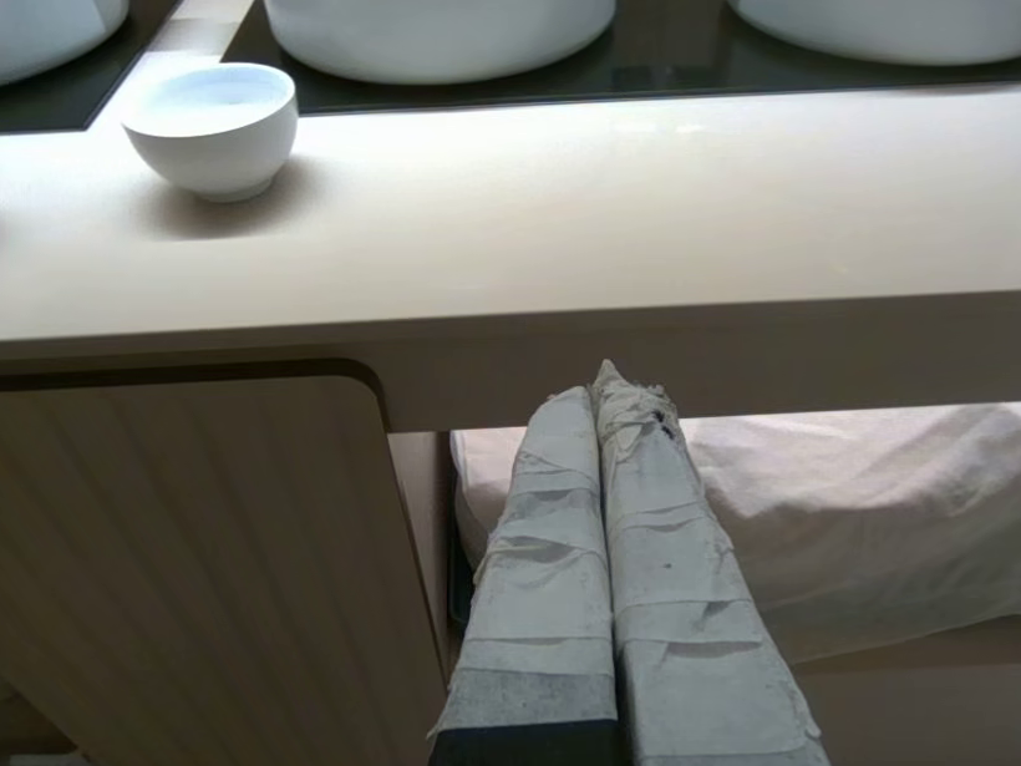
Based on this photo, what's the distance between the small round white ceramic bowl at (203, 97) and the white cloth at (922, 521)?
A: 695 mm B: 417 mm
A
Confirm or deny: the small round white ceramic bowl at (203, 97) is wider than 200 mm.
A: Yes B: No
B
